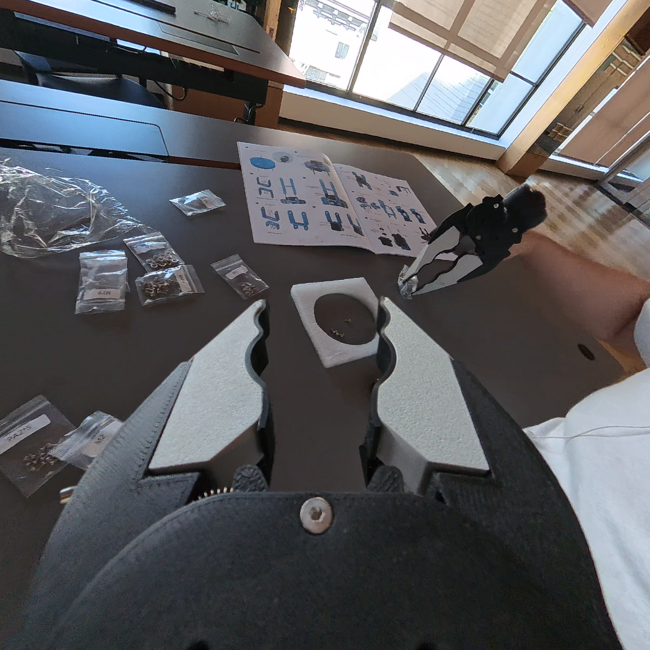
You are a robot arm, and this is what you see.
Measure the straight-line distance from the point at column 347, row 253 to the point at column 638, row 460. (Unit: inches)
15.5 inches
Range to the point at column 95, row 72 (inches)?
63.1 inches
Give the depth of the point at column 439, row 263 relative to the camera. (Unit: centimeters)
51.0 centimeters
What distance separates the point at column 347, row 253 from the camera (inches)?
17.6 inches
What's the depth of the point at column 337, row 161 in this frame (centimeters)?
62.5 centimeters
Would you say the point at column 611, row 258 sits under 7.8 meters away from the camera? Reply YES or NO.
YES
